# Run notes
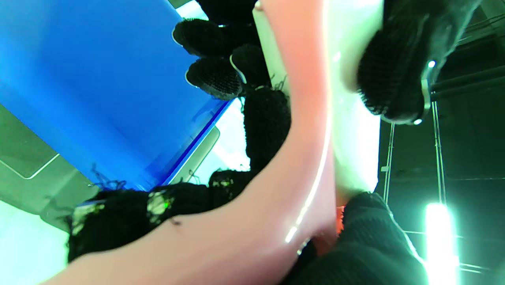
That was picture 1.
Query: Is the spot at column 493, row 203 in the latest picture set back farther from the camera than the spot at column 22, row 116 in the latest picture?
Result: Yes
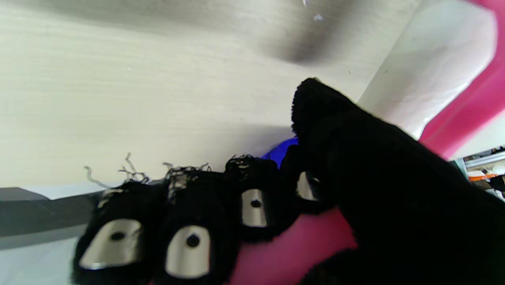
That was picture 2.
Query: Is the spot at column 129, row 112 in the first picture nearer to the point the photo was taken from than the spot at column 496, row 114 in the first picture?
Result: Yes
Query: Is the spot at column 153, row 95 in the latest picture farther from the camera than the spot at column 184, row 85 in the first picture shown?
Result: No
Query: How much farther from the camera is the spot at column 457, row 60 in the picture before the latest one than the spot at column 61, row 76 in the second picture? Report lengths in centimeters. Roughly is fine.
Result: 250
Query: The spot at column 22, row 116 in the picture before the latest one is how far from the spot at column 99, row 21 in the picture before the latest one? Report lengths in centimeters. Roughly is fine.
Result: 15
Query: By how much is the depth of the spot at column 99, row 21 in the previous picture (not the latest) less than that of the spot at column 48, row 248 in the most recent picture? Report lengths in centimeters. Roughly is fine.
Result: 17
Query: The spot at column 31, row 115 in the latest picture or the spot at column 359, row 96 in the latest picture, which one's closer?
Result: spot at column 31, row 115 in the latest picture
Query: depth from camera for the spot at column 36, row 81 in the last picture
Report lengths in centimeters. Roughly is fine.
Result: 15
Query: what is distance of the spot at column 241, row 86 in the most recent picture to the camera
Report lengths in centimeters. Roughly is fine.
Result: 19
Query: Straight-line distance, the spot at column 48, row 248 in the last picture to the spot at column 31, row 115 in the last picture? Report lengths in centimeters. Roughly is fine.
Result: 34
